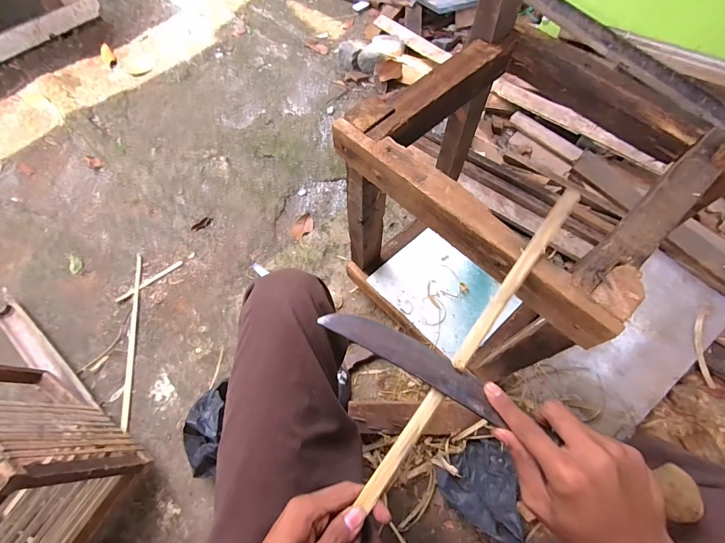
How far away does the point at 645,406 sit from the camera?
0.80 meters

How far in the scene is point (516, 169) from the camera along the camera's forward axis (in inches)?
42.13

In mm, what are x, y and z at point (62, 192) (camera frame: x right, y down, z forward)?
(-999, -264, 1211)

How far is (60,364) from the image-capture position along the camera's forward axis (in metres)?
0.90

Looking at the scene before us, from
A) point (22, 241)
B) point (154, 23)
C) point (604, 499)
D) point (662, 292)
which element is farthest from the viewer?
point (154, 23)

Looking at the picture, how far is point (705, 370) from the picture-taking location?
0.81 metres

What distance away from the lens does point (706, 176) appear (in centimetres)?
42.0

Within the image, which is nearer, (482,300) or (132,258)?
(482,300)

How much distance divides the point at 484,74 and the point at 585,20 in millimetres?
820

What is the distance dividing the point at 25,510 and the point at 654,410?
121.5 centimetres

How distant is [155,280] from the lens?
1.02 metres

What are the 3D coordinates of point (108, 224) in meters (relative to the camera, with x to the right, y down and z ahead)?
(-0.784, -0.146, 1.119)

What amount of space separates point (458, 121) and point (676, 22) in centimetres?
98.5

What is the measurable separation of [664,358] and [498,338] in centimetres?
38.4

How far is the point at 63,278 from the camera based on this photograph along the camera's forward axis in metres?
1.03

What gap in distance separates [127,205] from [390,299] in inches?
36.06

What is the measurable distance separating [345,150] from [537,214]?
0.71 m

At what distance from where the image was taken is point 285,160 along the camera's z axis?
1231 millimetres

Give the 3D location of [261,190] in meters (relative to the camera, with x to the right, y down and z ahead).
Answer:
(-0.327, -0.260, 1.171)

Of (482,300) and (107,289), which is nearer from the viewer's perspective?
(482,300)

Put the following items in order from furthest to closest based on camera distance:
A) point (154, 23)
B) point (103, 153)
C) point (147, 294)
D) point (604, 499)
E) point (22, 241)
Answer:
1. point (154, 23)
2. point (103, 153)
3. point (22, 241)
4. point (147, 294)
5. point (604, 499)

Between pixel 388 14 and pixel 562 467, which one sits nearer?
pixel 562 467

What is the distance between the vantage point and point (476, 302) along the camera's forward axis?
2.694 ft
